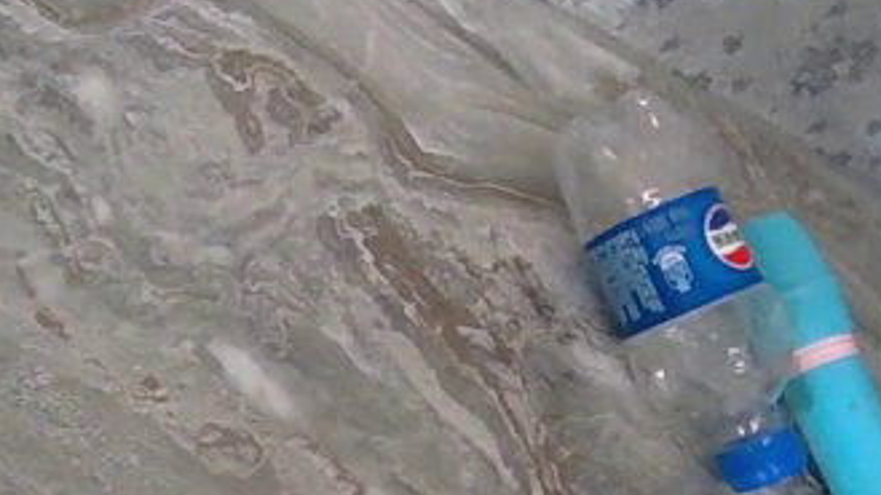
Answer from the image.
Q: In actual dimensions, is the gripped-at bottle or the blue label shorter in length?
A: The blue label
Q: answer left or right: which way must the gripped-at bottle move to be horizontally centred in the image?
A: Left
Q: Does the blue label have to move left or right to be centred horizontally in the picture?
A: Left
